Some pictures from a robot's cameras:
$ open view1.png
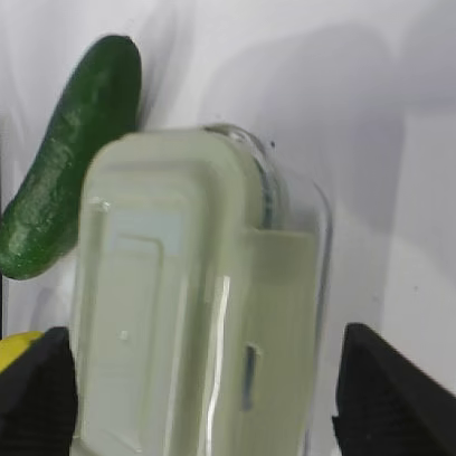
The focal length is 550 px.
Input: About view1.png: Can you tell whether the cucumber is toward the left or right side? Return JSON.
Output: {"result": "left"}
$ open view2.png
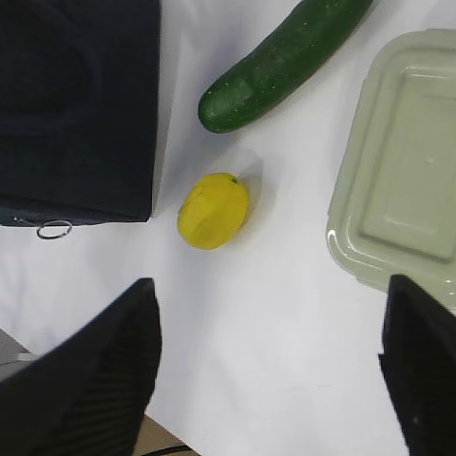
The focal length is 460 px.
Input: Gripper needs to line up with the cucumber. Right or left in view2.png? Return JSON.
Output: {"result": "right"}
